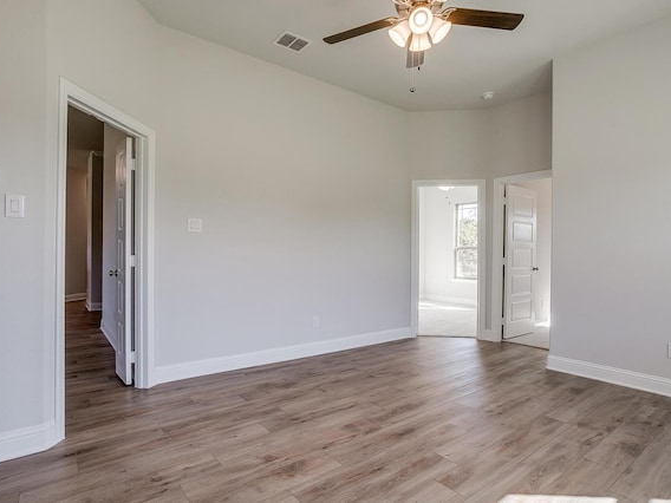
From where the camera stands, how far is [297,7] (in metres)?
2.96

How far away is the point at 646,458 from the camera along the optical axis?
219 centimetres

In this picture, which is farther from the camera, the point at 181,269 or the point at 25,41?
the point at 181,269

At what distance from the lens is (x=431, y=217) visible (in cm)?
924

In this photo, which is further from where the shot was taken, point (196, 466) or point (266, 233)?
point (266, 233)

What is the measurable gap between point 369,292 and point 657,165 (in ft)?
9.96

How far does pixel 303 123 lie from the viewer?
4.14 metres

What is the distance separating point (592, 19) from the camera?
3163 millimetres

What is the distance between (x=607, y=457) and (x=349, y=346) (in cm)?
272

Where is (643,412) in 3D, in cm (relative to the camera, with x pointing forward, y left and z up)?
(283, -230, -121)

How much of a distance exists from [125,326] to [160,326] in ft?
0.97

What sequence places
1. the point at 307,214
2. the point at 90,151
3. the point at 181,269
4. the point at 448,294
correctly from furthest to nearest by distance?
the point at 448,294 → the point at 90,151 → the point at 307,214 → the point at 181,269

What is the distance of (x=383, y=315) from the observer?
489 centimetres

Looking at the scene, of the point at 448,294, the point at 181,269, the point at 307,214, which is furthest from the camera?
the point at 448,294

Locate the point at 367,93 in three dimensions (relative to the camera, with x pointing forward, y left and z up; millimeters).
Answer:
(4647, -405, 1988)

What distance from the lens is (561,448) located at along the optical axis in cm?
228

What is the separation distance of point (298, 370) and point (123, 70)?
9.85 feet

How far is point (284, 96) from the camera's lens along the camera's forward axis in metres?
3.98

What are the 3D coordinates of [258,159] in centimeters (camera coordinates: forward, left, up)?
(376, 80, 94)

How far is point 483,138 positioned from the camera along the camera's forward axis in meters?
5.12

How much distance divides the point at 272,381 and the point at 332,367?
2.33 feet

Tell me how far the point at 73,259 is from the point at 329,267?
21.3 ft
